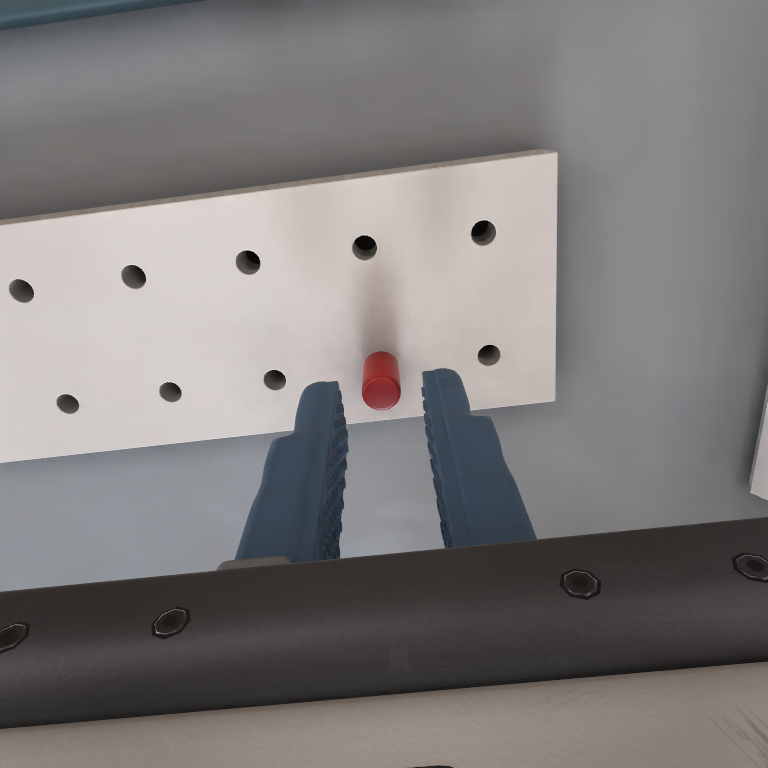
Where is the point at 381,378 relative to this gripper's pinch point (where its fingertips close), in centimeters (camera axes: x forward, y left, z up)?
(0.3, 0.1, 0.8)

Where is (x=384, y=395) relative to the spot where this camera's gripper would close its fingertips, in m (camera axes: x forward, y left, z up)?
(0.005, 0.000, 0.003)

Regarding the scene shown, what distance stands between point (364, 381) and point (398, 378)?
11mm

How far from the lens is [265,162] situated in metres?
0.18

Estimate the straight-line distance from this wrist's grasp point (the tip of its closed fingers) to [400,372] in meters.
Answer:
0.03

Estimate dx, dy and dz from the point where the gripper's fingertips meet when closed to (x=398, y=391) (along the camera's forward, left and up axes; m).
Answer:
(0.005, -0.004, 0.004)

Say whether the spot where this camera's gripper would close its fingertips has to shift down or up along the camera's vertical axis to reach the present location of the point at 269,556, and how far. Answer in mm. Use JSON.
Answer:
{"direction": "down", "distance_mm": 23}

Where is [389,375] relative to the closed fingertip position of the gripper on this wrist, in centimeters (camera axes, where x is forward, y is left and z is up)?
(0.5, -0.2, 0.9)

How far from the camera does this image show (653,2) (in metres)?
0.16

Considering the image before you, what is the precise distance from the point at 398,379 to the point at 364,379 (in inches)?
0.41

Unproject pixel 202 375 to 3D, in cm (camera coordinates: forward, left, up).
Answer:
(18.8, 6.1, 0.3)

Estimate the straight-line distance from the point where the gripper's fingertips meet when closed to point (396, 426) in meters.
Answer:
0.06

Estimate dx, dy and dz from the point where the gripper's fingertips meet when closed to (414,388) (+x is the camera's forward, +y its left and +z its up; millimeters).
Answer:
(27, -10, 5)

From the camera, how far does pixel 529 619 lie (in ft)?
0.21

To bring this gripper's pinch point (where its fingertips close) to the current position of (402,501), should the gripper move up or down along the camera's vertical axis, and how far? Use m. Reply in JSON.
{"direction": "down", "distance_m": 0.042}

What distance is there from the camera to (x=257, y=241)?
0.17m

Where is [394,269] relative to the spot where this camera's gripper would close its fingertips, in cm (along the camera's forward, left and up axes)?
(0.9, -0.3, 4.2)

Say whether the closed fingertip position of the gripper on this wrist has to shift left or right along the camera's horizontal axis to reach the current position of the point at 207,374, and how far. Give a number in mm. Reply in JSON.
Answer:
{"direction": "left", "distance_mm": 59}

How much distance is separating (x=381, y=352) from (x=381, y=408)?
0.071ft

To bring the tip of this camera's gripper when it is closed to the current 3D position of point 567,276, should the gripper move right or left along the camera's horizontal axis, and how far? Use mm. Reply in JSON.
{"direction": "right", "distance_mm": 63}
